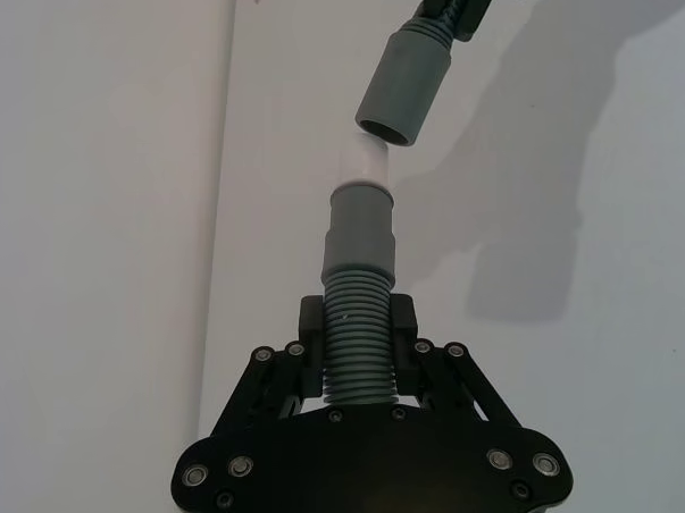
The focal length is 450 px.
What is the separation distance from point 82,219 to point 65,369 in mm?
104

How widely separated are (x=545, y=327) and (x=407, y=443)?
17.7 centimetres

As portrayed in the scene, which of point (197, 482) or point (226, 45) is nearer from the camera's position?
point (197, 482)

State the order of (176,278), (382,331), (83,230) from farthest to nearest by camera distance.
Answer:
1. (176,278)
2. (83,230)
3. (382,331)

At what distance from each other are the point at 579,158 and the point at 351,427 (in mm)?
249

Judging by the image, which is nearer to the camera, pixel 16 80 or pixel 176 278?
pixel 16 80

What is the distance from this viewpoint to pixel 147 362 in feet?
1.102

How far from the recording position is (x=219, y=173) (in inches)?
16.00

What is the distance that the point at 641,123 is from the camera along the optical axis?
27.3 cm

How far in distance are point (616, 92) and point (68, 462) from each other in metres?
0.416

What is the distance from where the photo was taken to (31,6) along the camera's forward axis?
319 millimetres

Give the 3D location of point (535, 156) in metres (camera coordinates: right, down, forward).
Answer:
(0.126, -0.065, 0.290)

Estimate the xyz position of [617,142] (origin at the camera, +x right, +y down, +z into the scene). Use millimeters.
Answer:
(169, -70, 274)

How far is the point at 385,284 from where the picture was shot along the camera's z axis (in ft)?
0.511

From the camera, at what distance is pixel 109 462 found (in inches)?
11.44

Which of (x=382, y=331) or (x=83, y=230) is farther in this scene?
(x=83, y=230)

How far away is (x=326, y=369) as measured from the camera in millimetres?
143

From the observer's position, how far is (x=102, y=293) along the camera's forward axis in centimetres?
31.6

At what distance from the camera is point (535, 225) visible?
0.893 feet

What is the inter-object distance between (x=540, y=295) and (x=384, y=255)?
0.140 meters

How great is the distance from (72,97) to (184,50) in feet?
0.552

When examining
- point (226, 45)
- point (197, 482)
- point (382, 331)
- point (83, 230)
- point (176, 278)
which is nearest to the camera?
point (197, 482)

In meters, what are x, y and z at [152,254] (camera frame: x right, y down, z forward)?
(-0.155, -0.001, 0.364)
